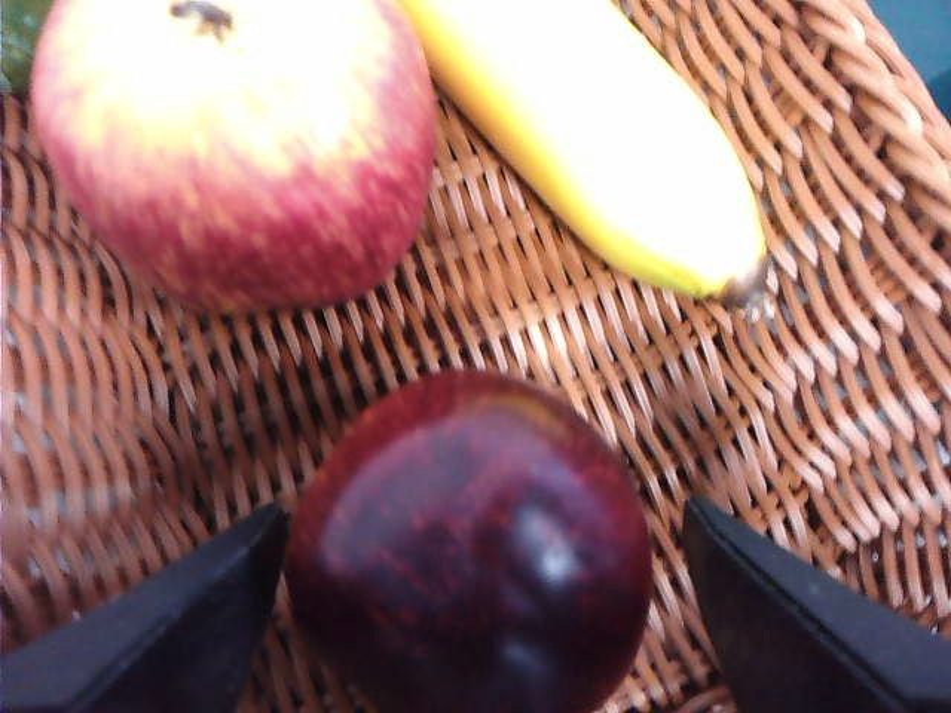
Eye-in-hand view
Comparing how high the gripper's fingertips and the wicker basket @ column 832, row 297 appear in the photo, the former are lower.
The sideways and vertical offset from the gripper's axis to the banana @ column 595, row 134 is 0.02m to the right and 0.07m up.
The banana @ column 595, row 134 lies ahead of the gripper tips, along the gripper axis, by 0.04m.
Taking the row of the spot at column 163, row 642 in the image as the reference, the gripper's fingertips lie above it.
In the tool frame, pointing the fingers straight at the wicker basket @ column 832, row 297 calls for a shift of 0.07m to the right and 0.03m up.
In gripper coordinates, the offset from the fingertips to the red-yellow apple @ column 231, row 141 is 0.04m to the left, 0.07m up and 0.01m forward.
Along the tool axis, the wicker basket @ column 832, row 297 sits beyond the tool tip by 0.04m.
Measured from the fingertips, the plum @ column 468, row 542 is 0.03m away.
